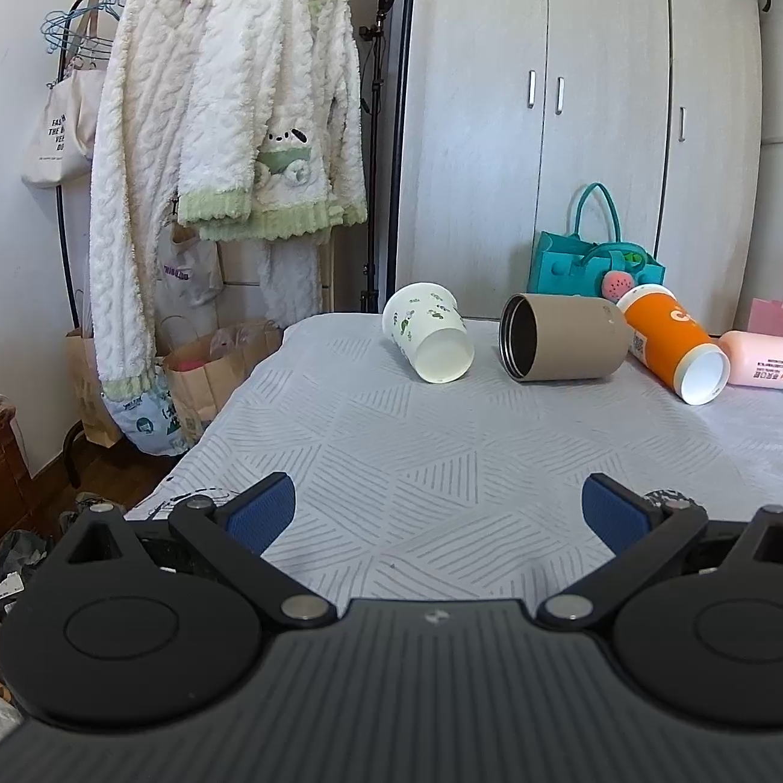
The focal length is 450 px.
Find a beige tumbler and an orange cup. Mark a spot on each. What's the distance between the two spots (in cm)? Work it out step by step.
Beige tumbler: pixel (550, 338), depth ≈ 35.3 cm
Orange cup: pixel (670, 344), depth ≈ 38.3 cm
Difference across the image ≈ 13.0 cm
Depth difference = 38.3 − 35.3 = 3.0 cm
Straight-line distance = √(difference across the image² + depth difference²) = √(13.0² + 3.0²) = 13.3 cm
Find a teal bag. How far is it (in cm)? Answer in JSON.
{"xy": [570, 265], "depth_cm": 89.1}
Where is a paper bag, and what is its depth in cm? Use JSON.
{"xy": [102, 430], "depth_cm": 100.2}
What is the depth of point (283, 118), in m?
0.639
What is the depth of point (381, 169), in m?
1.092
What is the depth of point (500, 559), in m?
0.201
